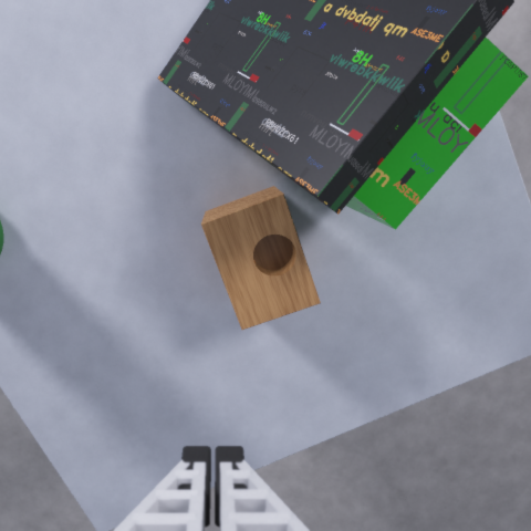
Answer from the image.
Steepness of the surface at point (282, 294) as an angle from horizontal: 0 degrees
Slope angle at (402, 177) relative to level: 0 degrees
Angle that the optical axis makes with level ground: 75 degrees
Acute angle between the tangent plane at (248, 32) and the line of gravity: 41 degrees
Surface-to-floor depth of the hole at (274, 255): 0.7 inches
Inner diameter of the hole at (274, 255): 1.3 inches
